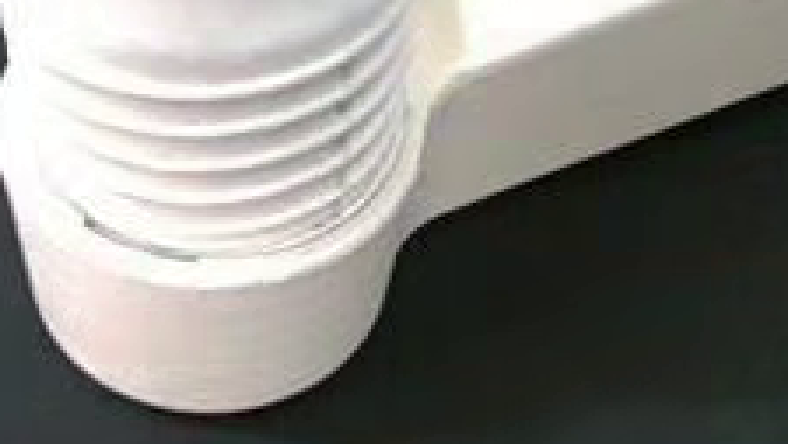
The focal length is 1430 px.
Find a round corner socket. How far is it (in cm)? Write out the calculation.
Position in the image: (211, 337)
Endpoints: (22, 242), (387, 283)
Size in pixels = √((387 - 22)² + (283 - 242)²) = 367 px
True size ≈ 4.8 cm
Depth = focal length · true size / size in pixels = 1430 · 4.8 / 367 = 18.7 cm
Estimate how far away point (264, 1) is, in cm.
14.1
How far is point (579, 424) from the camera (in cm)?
20.6
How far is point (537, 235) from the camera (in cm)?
22.4
